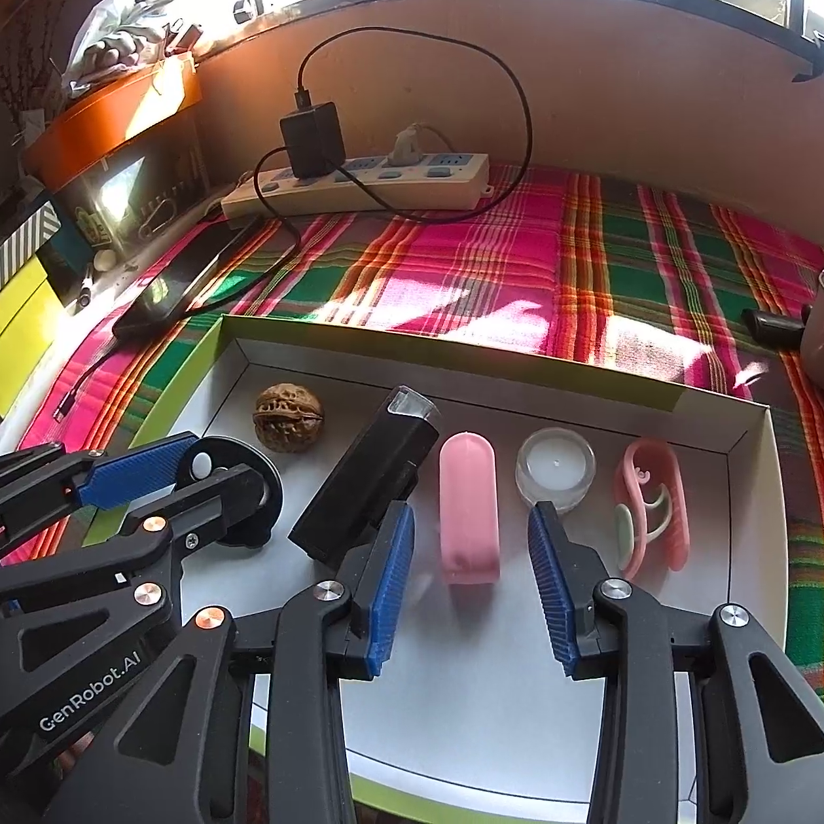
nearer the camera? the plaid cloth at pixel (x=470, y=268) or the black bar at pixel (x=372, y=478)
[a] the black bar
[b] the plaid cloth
a
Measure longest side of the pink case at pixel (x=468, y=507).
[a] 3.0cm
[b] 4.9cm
b
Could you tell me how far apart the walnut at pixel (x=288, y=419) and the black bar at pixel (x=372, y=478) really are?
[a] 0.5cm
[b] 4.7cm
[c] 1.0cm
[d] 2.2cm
b
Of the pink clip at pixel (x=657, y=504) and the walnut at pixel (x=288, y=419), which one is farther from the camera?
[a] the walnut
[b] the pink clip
a
